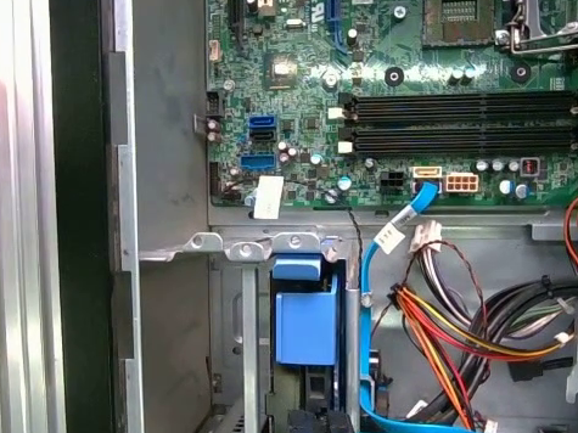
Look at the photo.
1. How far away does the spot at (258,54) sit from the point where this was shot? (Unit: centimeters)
32.0 centimeters
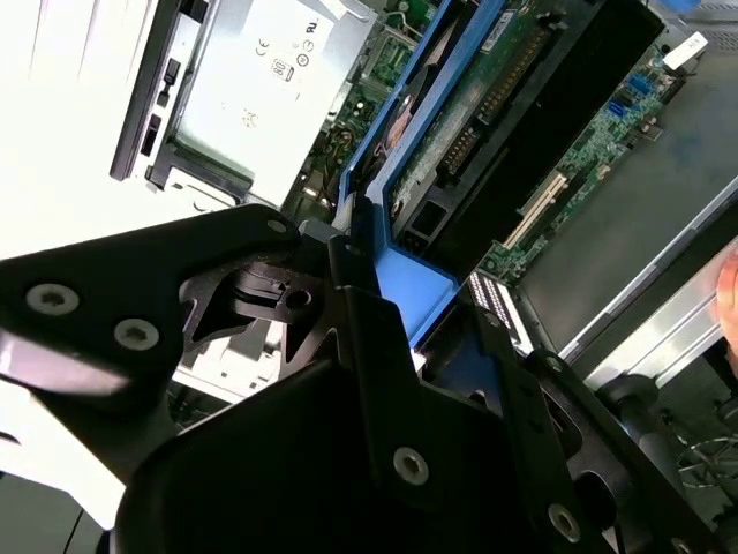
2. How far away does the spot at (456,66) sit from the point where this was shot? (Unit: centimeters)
14.8 centimeters
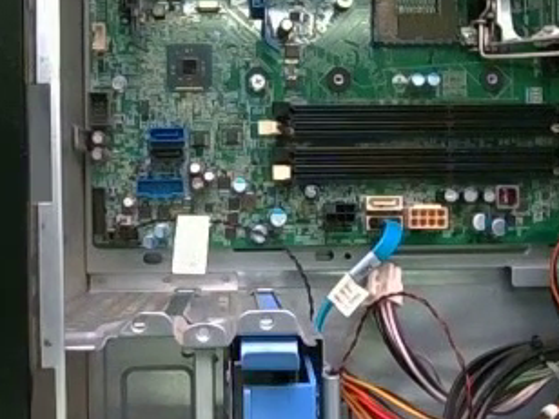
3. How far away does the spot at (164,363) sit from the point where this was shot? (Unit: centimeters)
35.6 centimeters
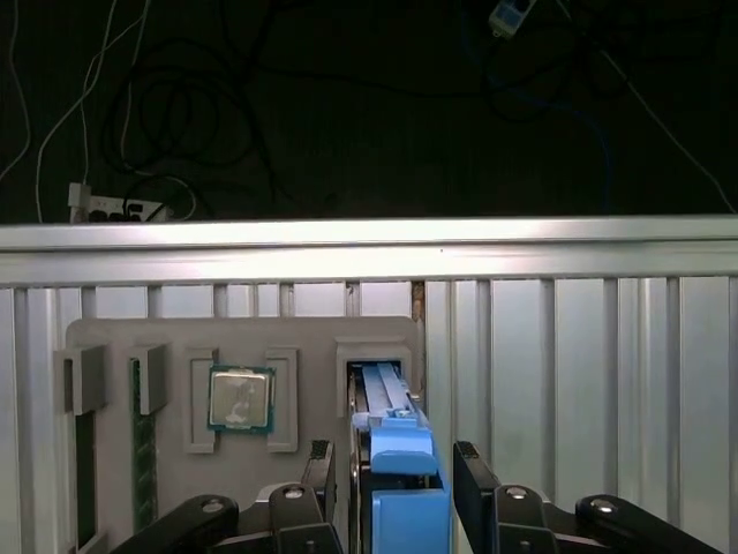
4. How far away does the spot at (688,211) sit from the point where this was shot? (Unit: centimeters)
112.8 centimeters
